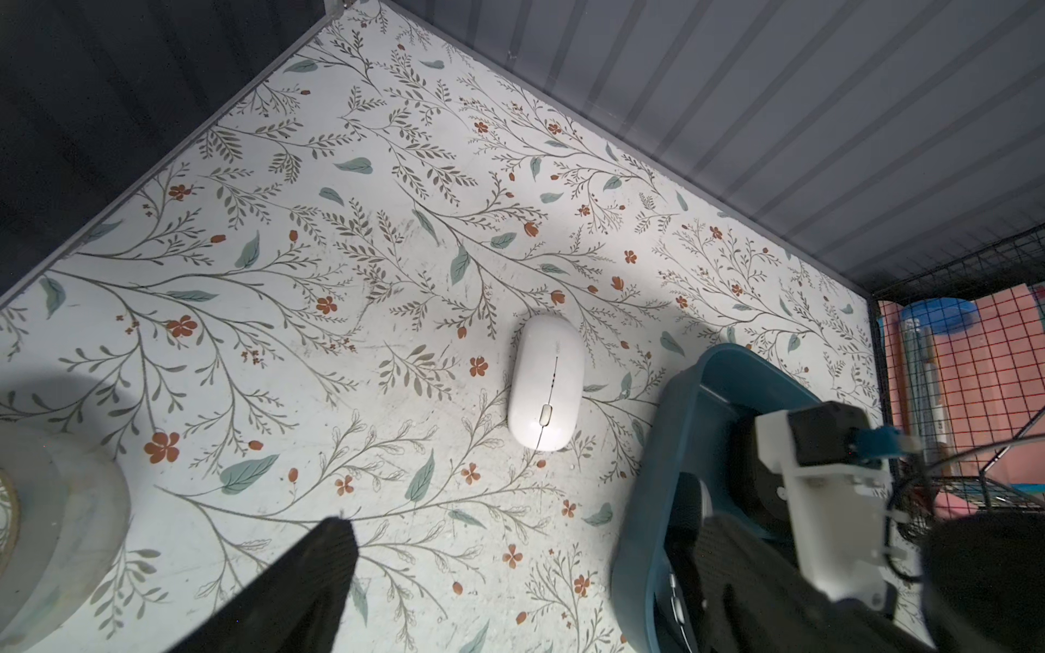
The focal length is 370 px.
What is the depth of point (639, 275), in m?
0.400
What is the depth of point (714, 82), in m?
0.411
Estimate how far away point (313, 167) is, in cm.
32.5
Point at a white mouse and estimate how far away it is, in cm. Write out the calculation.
Position in the image: (549, 357)
Edge pixels: (536, 450), (558, 317)
Size in the image = √((558 - 536)² + (450 - 317)²) = 135 px
Physical size ≈ 10.5 cm
Distance from the camera = focal length × physical size / size in the image = 370 × 10.5 / 135 = 28.8 cm
